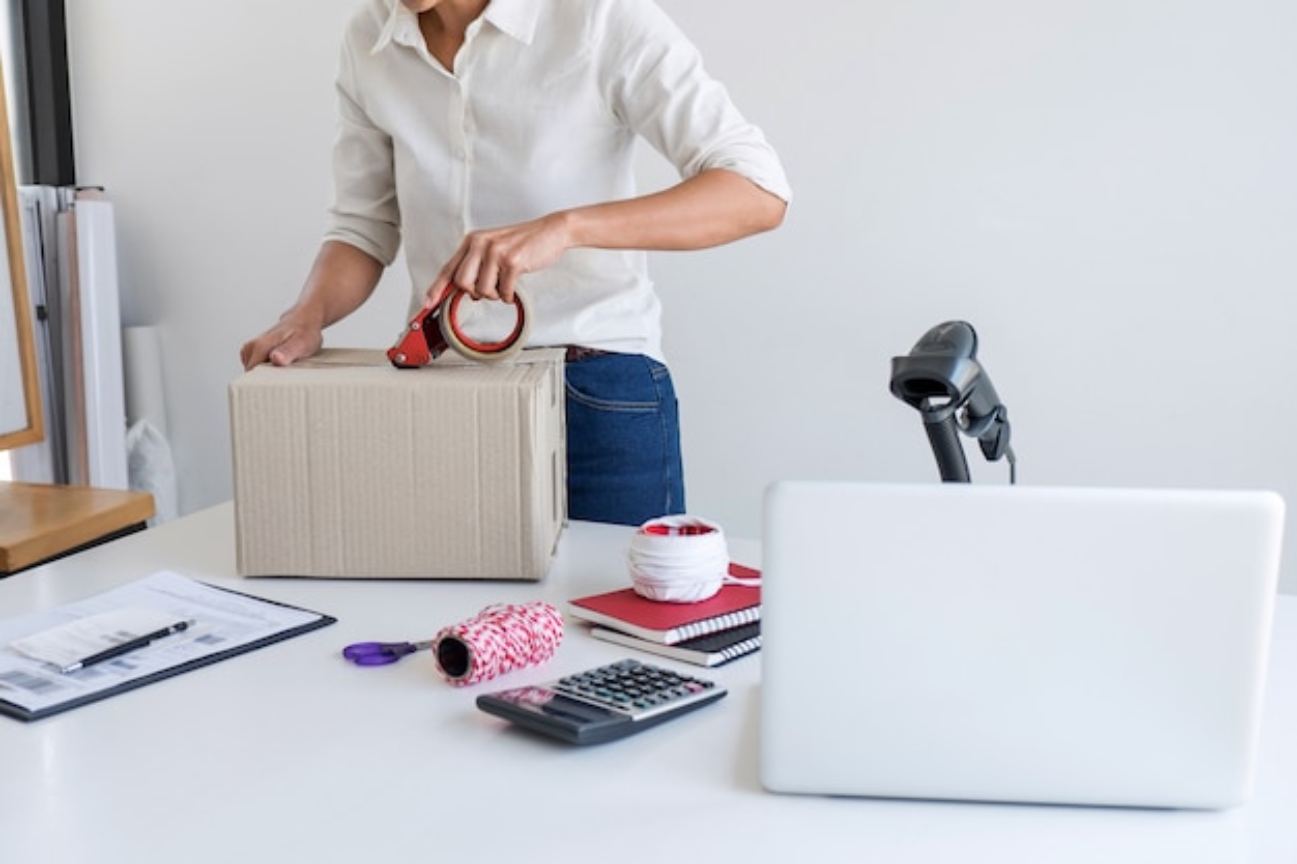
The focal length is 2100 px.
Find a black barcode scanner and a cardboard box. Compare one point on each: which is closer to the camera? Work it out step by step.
Black barcode scanner: pixel (954, 398), depth ≈ 151.2 cm
Cardboard box: pixel (400, 469), depth ≈ 197.1 cm
Compare the depths: 151.2 < 197.1
Closer to the camera: black barcode scanner
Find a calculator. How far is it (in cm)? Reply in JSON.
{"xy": [603, 701], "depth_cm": 158.2}
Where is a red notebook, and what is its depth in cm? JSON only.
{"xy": [674, 614], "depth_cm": 179.3}
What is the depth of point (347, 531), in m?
1.981
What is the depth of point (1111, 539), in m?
1.416
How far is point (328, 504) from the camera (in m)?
1.983
